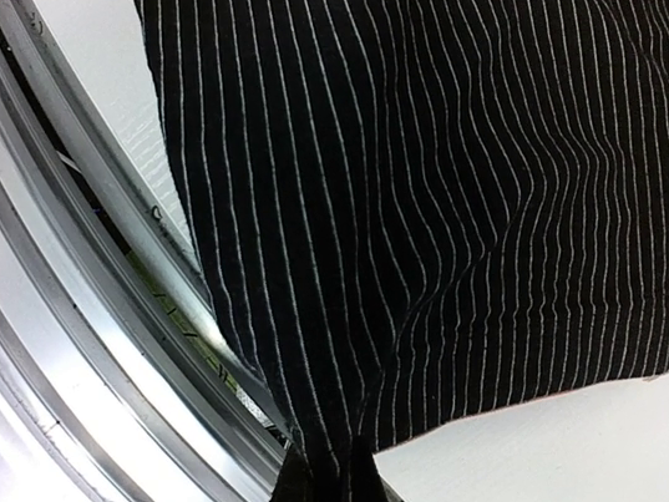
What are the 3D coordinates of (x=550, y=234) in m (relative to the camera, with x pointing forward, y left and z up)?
(0.124, -0.068, 0.005)

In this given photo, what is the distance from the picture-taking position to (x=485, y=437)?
0.13 meters

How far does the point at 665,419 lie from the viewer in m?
0.13

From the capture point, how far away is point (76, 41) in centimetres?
11.5

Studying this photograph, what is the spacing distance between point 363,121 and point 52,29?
0.12 meters

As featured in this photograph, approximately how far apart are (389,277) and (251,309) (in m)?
0.04

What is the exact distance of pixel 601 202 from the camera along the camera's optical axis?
12.1 cm

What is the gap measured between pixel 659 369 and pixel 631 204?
2.45 inches

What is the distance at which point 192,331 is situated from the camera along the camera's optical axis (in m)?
0.13

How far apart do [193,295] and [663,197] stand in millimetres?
160

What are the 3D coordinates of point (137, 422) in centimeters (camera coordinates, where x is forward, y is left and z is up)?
(11.9, 6.2, -5.5)

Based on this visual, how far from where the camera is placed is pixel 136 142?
0.12 m

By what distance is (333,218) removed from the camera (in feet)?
0.39

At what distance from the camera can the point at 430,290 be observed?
126mm

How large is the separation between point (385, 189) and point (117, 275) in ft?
0.28

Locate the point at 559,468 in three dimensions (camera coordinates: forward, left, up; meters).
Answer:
(0.134, -0.086, -0.084)

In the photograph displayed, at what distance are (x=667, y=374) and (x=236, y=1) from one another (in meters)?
0.20

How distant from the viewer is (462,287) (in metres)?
0.13
